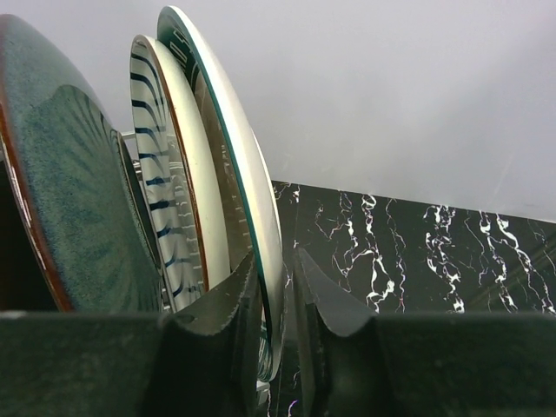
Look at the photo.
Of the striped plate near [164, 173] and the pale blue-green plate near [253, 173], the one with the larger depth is the striped plate.
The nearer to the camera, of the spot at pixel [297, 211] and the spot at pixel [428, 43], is the spot at pixel [428, 43].
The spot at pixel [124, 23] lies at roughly 43 centimetres from the camera.
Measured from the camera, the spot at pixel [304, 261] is 13 centimetres away.
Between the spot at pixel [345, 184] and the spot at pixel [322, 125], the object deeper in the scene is the spot at pixel [345, 184].
